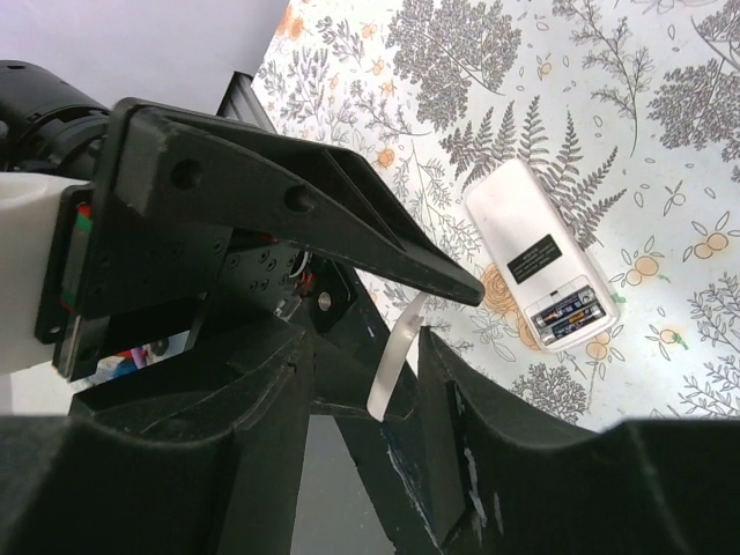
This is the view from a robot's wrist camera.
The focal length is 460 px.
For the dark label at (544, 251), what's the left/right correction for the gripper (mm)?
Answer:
right: 115
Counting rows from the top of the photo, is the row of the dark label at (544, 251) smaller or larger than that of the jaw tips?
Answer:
smaller
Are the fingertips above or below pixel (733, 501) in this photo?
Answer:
above
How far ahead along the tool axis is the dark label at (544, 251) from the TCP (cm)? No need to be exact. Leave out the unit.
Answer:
13
